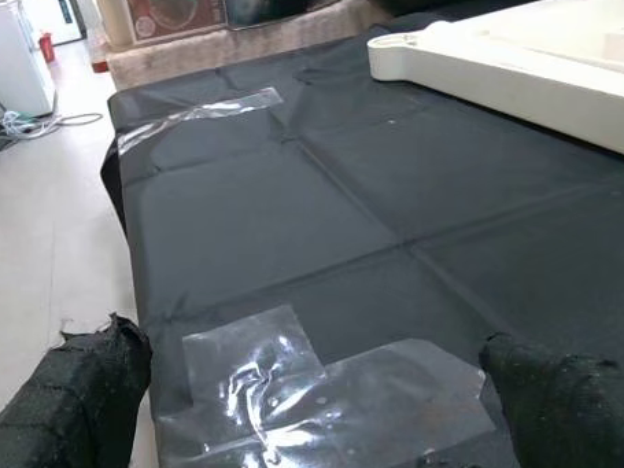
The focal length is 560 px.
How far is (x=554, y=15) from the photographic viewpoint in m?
0.61

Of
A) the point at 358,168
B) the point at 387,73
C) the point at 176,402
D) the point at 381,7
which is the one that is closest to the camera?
the point at 176,402

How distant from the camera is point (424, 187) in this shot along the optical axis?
14.77 inches

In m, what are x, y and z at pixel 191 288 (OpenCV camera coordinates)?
(-0.066, 0.030, 0.305)

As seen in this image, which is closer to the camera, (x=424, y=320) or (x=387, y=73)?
(x=424, y=320)

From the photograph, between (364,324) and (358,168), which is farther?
(358,168)

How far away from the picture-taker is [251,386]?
0.767 ft

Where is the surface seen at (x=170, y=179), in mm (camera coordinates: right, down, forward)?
(-113, -44, 449)

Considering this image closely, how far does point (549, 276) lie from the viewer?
0.27 metres

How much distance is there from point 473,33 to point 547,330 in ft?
1.37

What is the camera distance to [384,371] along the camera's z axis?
23.1 centimetres

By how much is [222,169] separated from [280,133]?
7.7 centimetres

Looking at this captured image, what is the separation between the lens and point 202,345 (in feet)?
0.86

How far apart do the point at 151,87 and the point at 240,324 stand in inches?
22.22

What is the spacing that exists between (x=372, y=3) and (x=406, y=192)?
2.277 feet

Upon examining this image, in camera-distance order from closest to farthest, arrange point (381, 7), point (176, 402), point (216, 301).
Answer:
point (176, 402) → point (216, 301) → point (381, 7)

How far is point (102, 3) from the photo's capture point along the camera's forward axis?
1.04m

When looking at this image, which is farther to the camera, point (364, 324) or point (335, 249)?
point (335, 249)

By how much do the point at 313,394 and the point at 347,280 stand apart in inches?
3.16

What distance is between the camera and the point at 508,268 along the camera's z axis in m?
0.28

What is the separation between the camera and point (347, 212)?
1.176 ft

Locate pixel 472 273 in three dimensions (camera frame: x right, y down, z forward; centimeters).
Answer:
(8.0, 2.0, 28.4)
